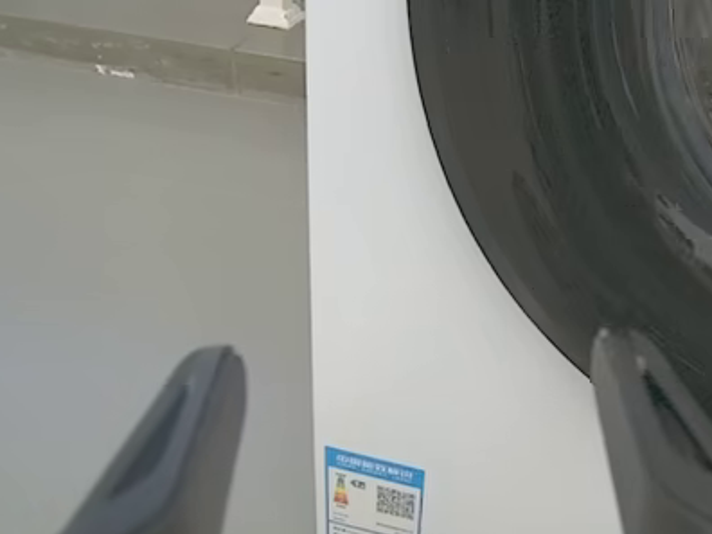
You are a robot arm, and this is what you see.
What's the distance to the door at (x=554, y=115) from the camera position?
~352 millimetres.

What's the distance to pixel (x=164, y=6) from the camera position?
~1202 millimetres.

What's the distance to pixel (x=358, y=207) from the camera position?
~425 millimetres.

What's the distance to pixel (x=358, y=267) from the camera position?
~447 millimetres.

What's the distance to pixel (x=385, y=245) from the camera position?
~434 millimetres.

What's the distance to pixel (x=570, y=45) from the camera position?
~344 millimetres.

Does pixel (x=615, y=15) fall at a range of less than 600 millimetres from the camera? True or false?
True.

How far apart are the door at (x=554, y=115) and pixel (x=385, y=245) in real space, point to point?
~117 millimetres.

